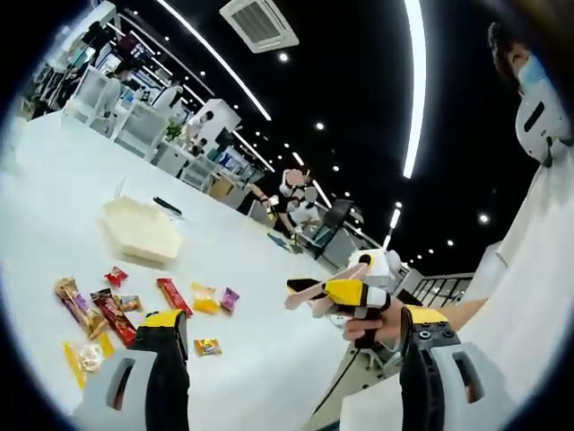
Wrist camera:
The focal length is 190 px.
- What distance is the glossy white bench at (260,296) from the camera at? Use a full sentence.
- The camera's distance to the glossy white bench at (260,296) comes out to 50.3 centimetres.
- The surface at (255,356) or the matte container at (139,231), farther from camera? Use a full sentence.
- Of the surface at (255,356) and the matte container at (139,231), the more distant from the viewpoint is the matte container at (139,231).
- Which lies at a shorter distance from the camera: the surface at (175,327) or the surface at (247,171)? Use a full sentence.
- For the surface at (175,327) versus the surface at (247,171), closer to the camera is the surface at (175,327).
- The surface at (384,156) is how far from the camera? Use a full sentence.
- Judging by eye, the surface at (384,156) is 317.1 centimetres from the camera.
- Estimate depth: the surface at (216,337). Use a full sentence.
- From where the picture was taken, the surface at (216,337) is about 25.6 centimetres away.
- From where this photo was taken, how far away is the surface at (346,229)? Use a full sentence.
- The surface at (346,229) is at a depth of 592.3 centimetres.
